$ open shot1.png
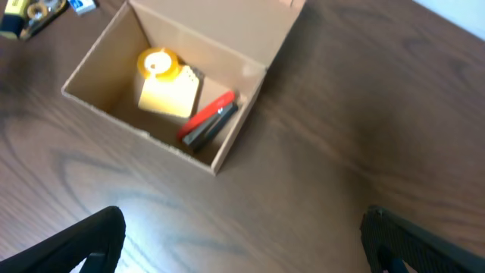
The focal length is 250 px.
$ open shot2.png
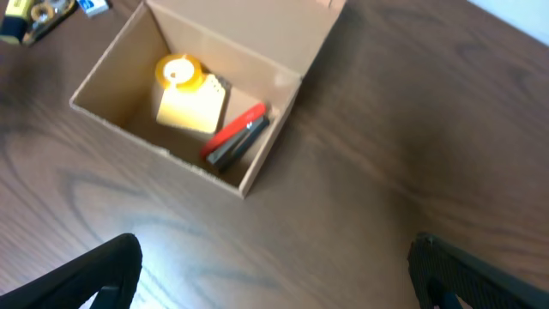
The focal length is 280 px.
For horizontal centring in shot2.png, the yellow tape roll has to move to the right.
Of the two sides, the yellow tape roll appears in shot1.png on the left.
